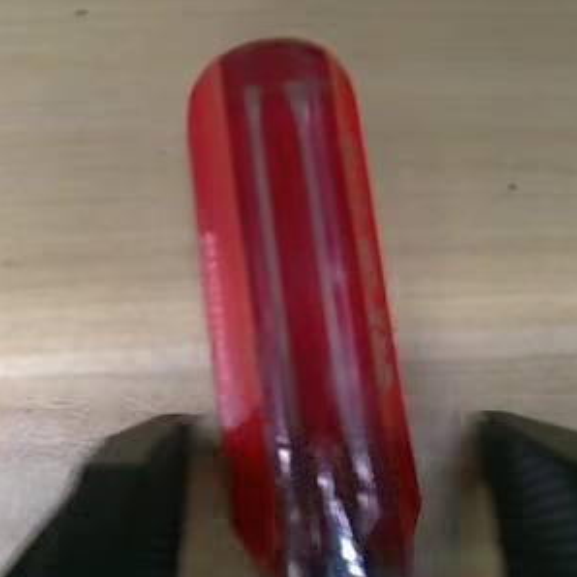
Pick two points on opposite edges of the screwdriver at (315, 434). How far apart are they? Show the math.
True size ≈ 2.4 cm
Edge pixels: (224, 449), (405, 420)
Apparent size = √((405 − 224)² + (449 − 420)²) = 183 px
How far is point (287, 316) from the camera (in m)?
0.09
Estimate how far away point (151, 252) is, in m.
0.11
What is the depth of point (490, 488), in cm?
10.4
